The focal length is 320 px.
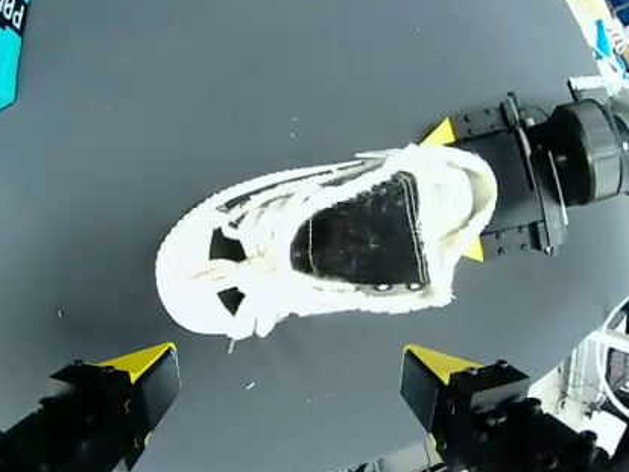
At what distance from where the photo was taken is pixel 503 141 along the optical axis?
270mm

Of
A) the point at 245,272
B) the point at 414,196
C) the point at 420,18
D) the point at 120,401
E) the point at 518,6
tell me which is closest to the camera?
the point at 120,401

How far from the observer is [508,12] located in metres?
0.290

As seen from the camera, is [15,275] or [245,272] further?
[15,275]

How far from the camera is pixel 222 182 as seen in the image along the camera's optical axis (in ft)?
0.778

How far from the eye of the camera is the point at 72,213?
215 millimetres

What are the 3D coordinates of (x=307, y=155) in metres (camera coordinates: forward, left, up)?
(0.248, 0.005, 0.063)

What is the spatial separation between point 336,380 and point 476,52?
1.183 feet

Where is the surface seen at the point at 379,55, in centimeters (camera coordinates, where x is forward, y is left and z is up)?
(25.8, -6.2, 16.5)

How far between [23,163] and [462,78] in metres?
0.438

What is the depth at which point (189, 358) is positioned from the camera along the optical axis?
234 mm

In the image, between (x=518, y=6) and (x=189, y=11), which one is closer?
(x=189, y=11)

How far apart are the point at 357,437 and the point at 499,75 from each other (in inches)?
15.93

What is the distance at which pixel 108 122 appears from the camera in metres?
0.219

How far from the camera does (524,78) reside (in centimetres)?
29.0

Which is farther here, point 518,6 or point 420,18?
point 518,6

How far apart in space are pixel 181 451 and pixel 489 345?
1.053 ft

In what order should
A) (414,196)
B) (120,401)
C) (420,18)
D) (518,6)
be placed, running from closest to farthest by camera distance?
(120,401), (414,196), (420,18), (518,6)

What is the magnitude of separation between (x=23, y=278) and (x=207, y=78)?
0.826 feet

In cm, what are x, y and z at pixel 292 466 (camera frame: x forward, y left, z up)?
(25.1, 1.7, -22.2)

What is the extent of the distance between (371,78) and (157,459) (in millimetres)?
411

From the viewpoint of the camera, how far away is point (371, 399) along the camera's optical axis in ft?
0.857

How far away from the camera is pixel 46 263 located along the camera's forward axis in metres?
0.210
